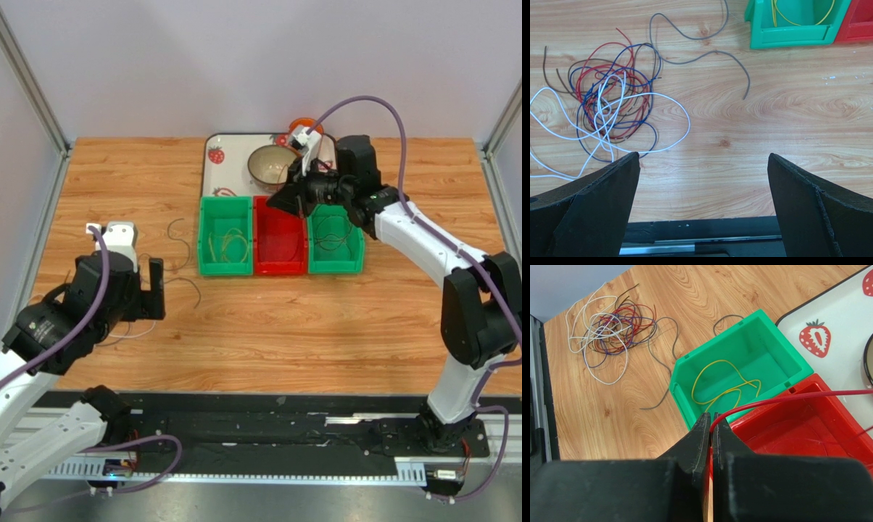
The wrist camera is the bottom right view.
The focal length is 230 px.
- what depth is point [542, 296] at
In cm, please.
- Estimated at 61.4 centimetres.
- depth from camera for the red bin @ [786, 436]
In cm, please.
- Estimated at 31.9 centimetres.
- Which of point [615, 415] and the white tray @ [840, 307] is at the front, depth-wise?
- The white tray @ [840, 307] is nearer.
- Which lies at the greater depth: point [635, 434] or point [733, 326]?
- That's point [635, 434].
